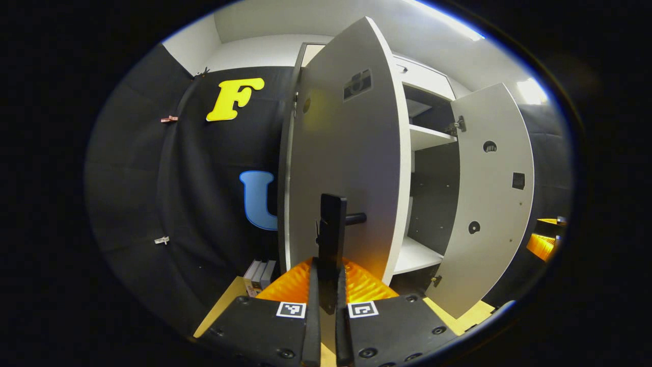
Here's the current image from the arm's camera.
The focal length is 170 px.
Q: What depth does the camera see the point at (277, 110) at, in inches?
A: 28 in.
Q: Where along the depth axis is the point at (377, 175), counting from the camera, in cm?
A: 11 cm.
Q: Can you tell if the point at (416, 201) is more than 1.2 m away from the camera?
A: Nope.
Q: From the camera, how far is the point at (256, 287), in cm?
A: 43 cm.
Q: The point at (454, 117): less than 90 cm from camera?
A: Yep.
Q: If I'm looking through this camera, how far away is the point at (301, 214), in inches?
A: 10 in.
